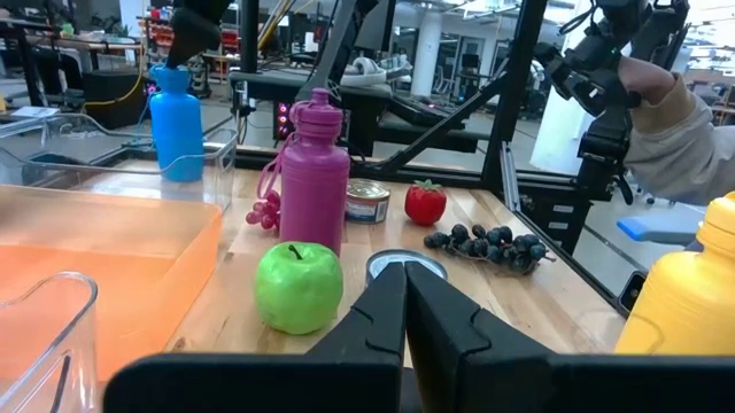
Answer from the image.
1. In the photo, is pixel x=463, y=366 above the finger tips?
no
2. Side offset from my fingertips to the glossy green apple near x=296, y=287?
0.07 metres to the left
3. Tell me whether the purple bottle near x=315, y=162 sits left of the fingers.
yes
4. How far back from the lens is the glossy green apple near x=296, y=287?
0.30 metres
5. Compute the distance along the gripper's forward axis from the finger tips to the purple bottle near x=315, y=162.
0.28 metres
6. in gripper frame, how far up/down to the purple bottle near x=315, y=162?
0.03 metres down
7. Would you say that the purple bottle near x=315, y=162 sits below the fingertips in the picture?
no
